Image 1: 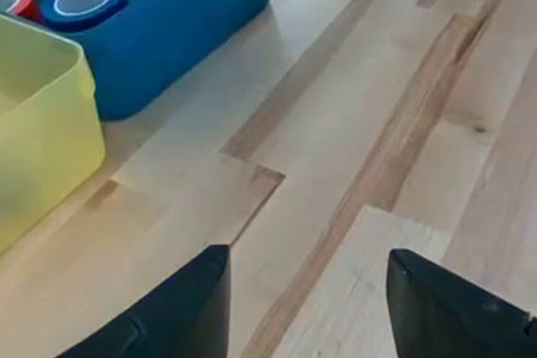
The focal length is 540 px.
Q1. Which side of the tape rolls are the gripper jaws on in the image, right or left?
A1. right

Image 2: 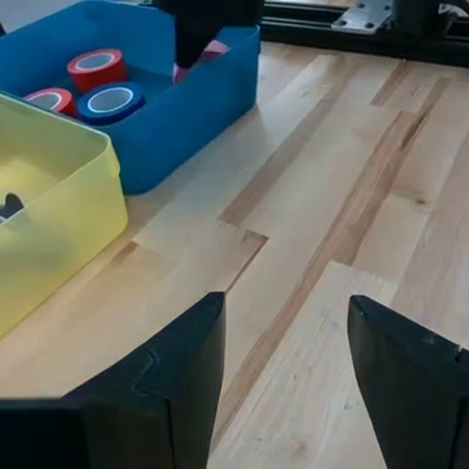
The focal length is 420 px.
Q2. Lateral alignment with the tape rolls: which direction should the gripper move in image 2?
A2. left

